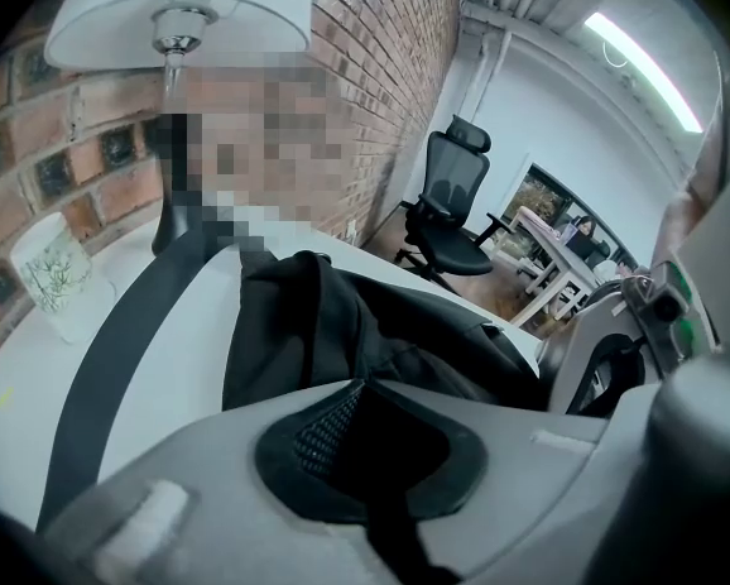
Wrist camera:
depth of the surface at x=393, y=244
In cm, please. 174.9cm.
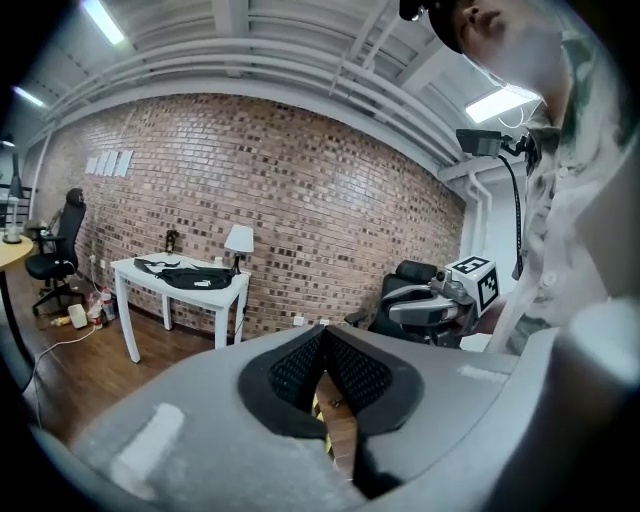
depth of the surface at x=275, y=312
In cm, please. 126.0cm.
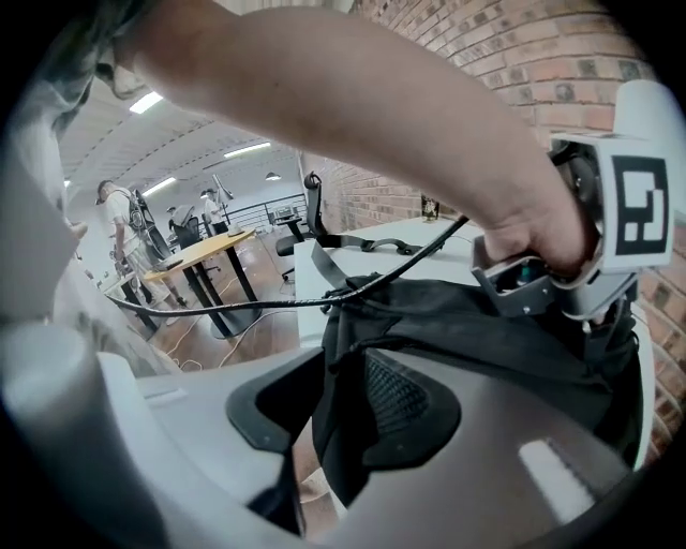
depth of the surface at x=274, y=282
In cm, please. 191.6cm.
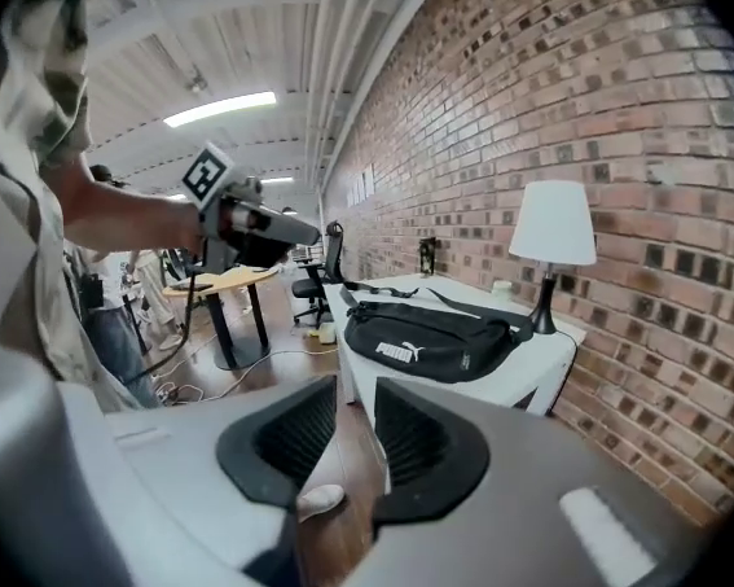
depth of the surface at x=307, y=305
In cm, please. 275.5cm.
